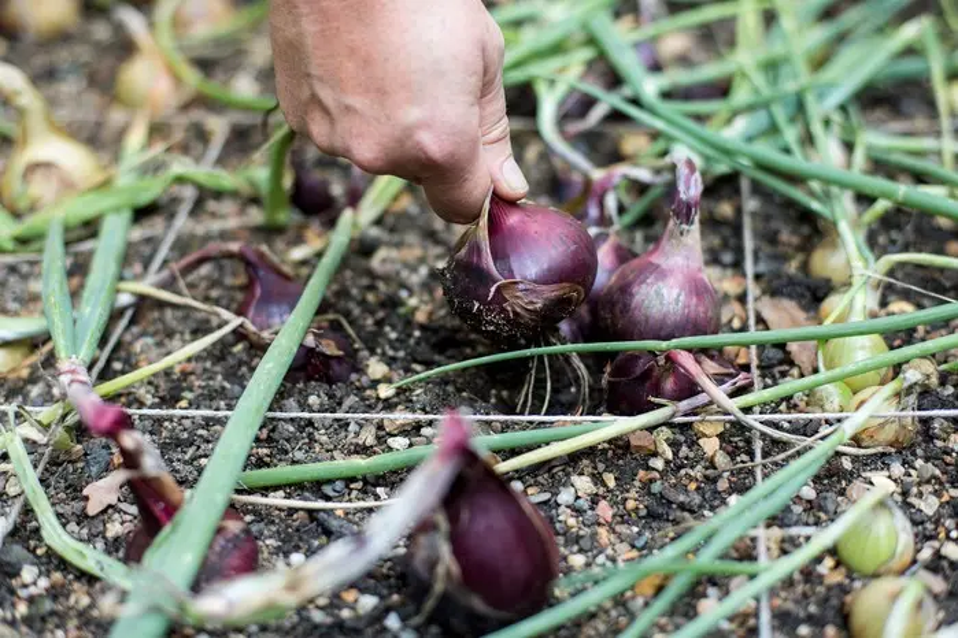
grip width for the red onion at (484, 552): 4.5 cm
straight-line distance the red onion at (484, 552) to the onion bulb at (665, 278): 14.2 cm
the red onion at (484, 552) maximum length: 6.6 cm
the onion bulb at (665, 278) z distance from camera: 55.8 cm
